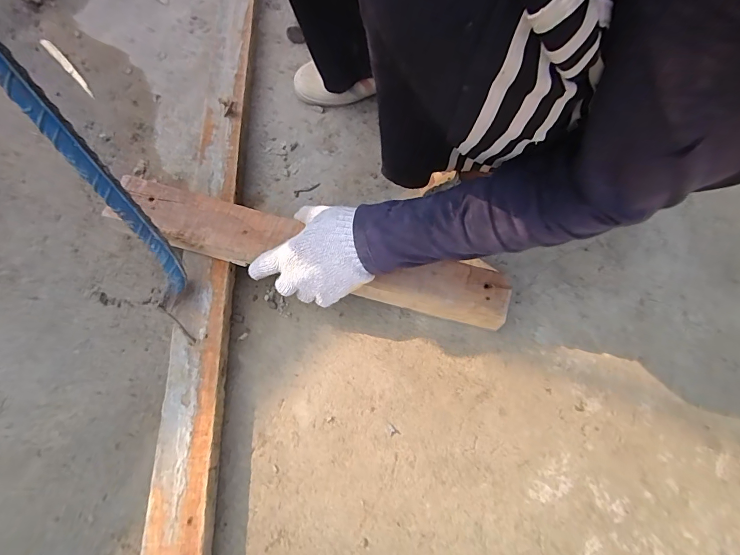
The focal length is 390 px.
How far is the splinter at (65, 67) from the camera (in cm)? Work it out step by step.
Opposite edges: (41, 39), (94, 97)
Physical size ≈ 13.1 cm
Size in the image = √((94 − 41)² + (97 − 39)²) = 79 px
Distance from the camera = focal length × physical size ÷ size in the image = 390 × 13.1 ÷ 79 = 64.7 cm
